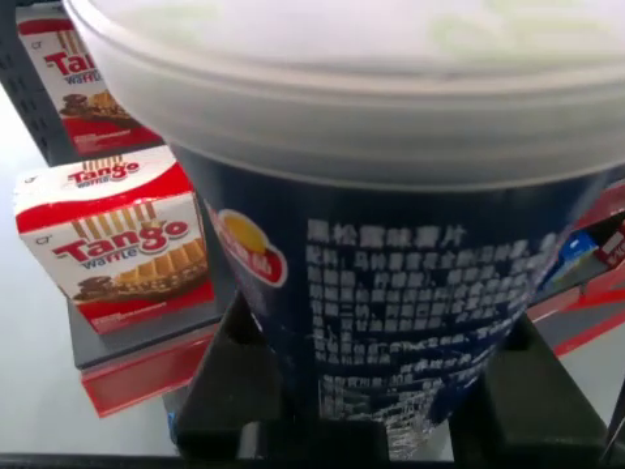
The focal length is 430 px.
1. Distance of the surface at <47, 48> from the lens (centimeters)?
38.6 cm
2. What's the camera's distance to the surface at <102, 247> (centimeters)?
29.3 cm
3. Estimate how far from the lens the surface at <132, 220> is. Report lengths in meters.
0.285 m
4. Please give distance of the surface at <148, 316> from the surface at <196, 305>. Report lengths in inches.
1.6 in
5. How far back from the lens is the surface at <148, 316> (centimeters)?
37.3 cm
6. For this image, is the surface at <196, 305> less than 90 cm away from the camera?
yep
